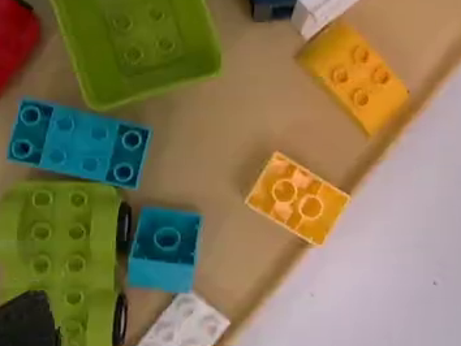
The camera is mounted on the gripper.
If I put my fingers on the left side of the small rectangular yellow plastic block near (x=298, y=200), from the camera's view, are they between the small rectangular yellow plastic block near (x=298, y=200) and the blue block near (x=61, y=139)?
yes
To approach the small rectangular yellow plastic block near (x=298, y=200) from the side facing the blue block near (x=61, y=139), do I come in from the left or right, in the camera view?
left
